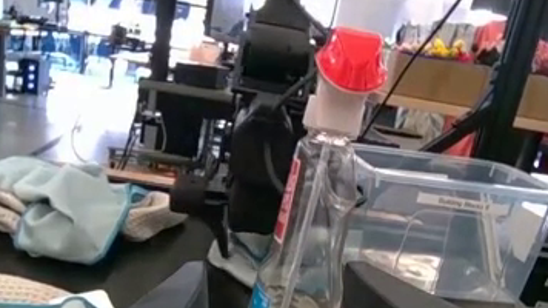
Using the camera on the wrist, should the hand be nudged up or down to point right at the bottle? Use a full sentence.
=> In this camera frame, the fingers aim at the bottle once they move down.
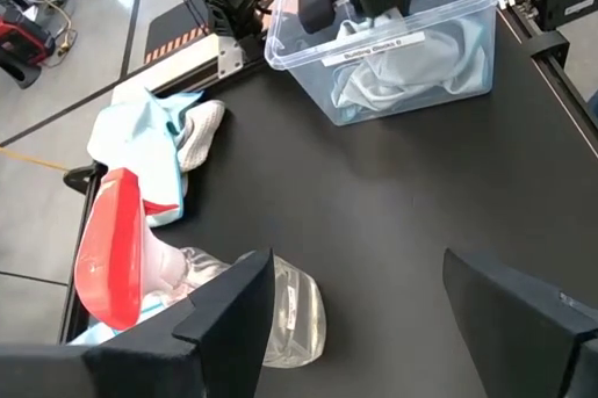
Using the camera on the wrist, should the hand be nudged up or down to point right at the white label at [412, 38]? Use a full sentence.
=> In this camera frame, the fingers aim at the white label at [412, 38] once they move up.
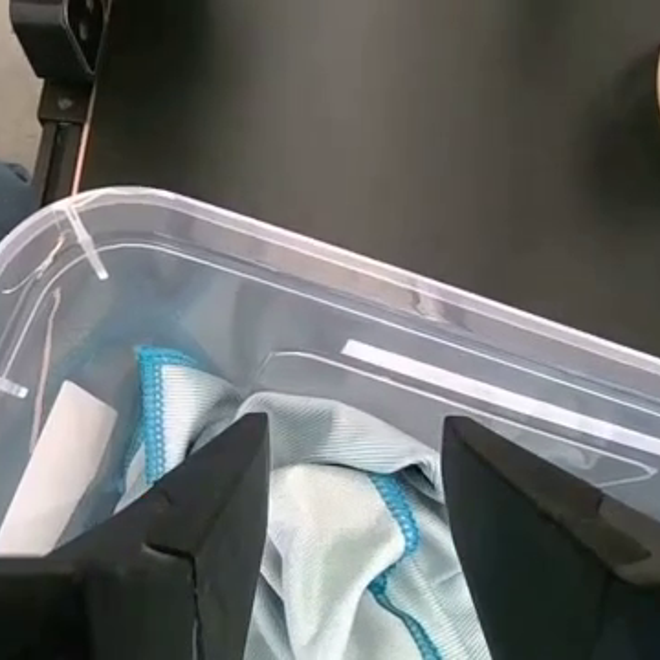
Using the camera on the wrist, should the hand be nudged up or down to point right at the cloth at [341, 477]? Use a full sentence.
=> In this camera frame, the fingers aim at the cloth at [341, 477] once they move down.
